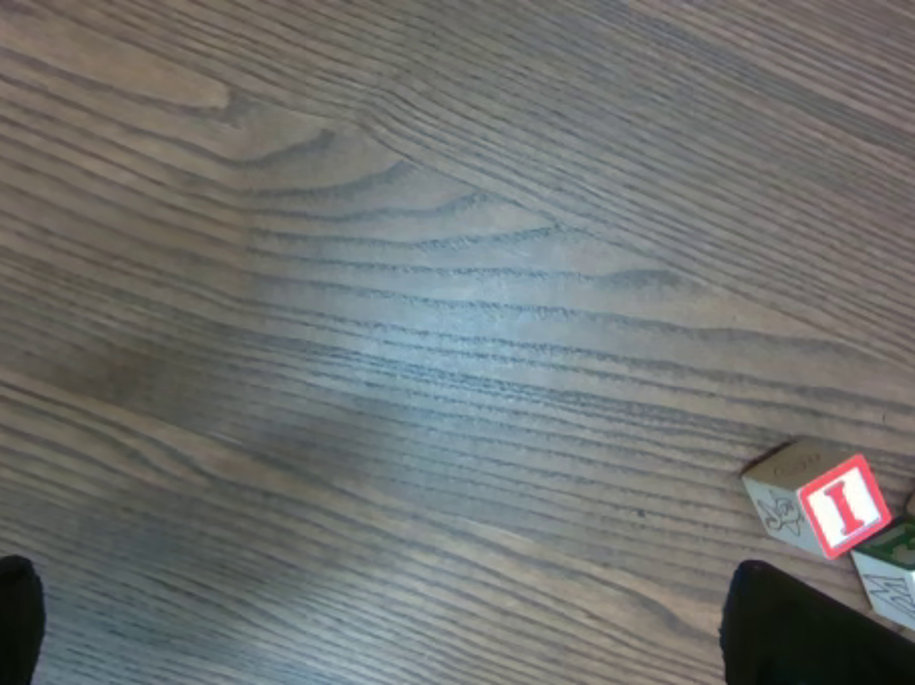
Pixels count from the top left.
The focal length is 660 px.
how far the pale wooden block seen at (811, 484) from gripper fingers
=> around 0.213 metres
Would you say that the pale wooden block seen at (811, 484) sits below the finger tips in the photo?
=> no
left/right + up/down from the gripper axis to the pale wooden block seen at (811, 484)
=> 0.160 metres right, 0.071 metres down
